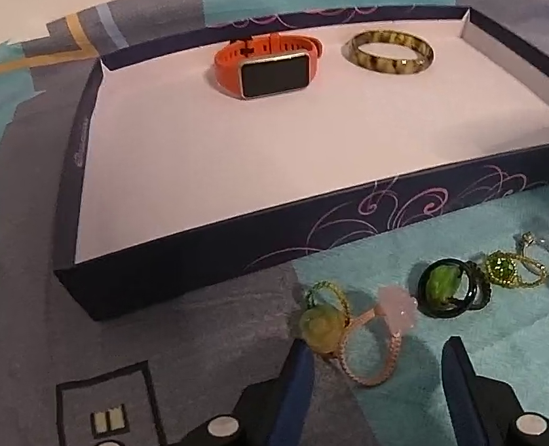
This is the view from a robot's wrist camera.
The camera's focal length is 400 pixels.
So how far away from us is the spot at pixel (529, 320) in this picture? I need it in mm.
126 mm
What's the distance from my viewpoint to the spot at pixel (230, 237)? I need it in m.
0.135 m
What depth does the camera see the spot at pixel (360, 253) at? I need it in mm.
155 mm
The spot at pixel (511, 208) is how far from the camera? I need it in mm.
164 mm
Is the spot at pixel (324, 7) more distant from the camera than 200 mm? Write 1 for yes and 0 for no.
1
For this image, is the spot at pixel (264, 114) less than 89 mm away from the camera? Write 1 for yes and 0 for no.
0
